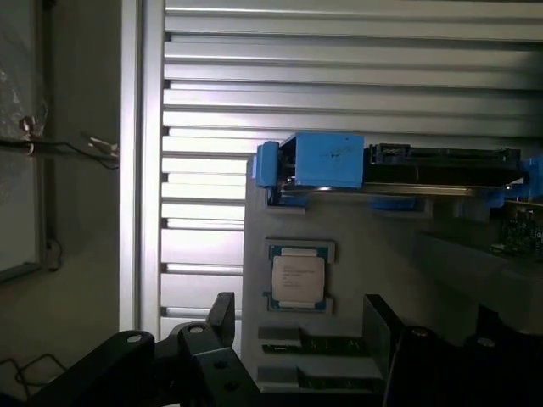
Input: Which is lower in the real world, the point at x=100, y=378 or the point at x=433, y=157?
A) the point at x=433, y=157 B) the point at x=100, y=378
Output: A) the point at x=433, y=157
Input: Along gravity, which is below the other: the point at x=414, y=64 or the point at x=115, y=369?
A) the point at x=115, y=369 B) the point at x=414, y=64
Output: B) the point at x=414, y=64
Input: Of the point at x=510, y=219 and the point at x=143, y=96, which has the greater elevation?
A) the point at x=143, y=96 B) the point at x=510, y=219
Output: B) the point at x=510, y=219
